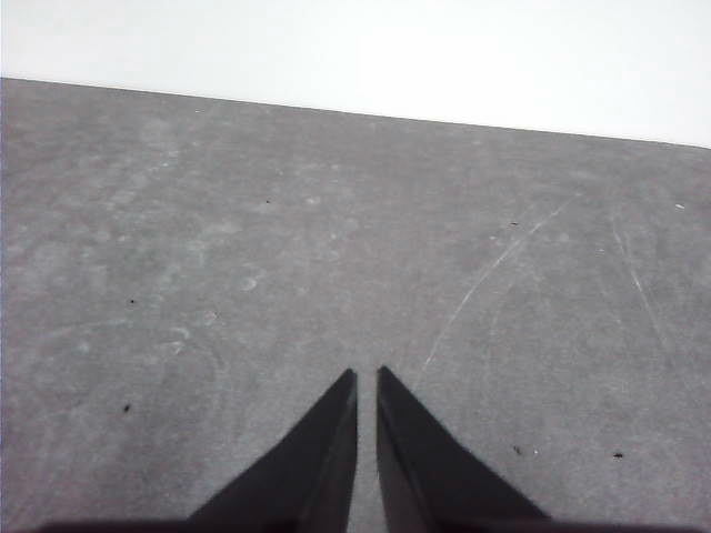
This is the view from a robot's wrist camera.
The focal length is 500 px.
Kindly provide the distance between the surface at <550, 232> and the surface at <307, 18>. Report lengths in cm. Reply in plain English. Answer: Straight-line distance, the surface at <550, 232> to the surface at <307, 18>: 40.3 centimetres.
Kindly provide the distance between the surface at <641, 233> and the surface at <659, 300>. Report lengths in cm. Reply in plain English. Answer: Straight-line distance, the surface at <641, 233> to the surface at <659, 300>: 11.1 centimetres.
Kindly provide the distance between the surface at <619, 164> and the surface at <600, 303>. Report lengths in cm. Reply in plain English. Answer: Straight-line distance, the surface at <619, 164> to the surface at <600, 303>: 31.5 centimetres.
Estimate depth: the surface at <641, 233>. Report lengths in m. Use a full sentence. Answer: The surface at <641, 233> has a depth from the camera of 0.465 metres.
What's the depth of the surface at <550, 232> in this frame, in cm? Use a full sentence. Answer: The surface at <550, 232> has a depth from the camera of 44.8 centimetres.
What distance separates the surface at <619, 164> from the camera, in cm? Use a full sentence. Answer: The depth of the surface at <619, 164> is 60.8 centimetres.
